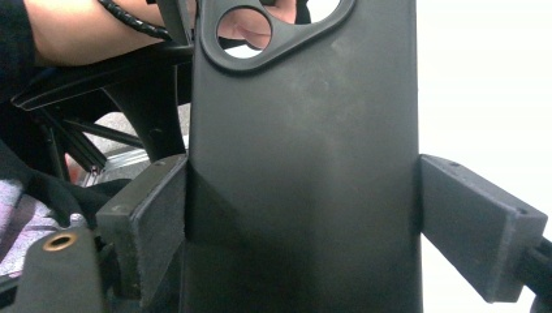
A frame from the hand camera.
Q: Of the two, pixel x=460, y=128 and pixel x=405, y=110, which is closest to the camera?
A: pixel x=405, y=110
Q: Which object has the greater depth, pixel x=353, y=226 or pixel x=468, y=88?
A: pixel x=468, y=88
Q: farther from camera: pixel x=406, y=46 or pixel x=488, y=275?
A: pixel x=406, y=46
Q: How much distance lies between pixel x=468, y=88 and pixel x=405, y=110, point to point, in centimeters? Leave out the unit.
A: 28.5
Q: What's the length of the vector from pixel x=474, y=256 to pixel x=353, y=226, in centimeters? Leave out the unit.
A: 3.0
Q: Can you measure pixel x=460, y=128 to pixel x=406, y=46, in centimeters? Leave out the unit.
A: 23.0
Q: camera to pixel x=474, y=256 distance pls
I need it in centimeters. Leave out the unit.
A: 6.9
